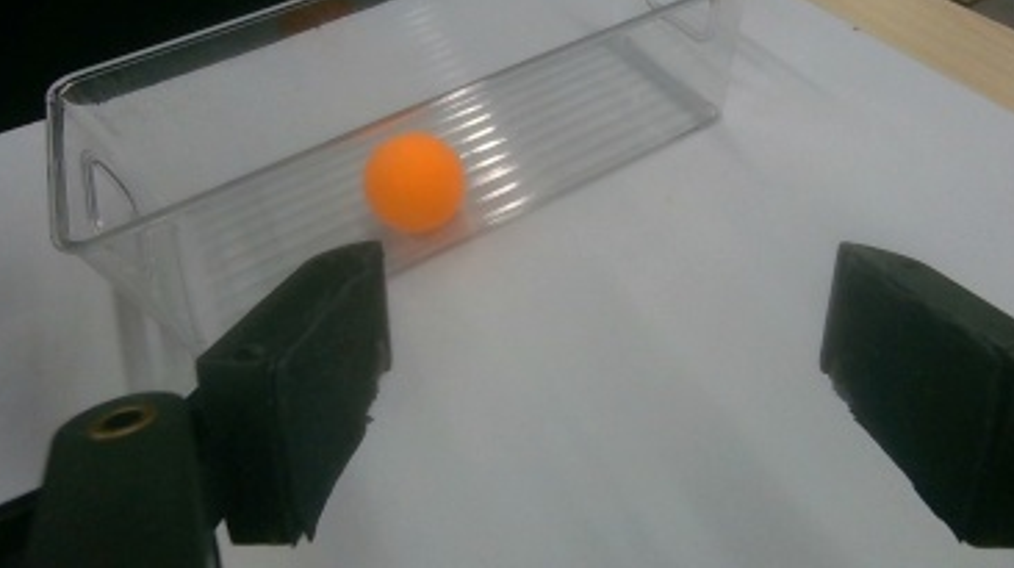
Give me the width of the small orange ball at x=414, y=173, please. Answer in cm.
3.8
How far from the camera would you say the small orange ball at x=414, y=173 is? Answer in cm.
21.9
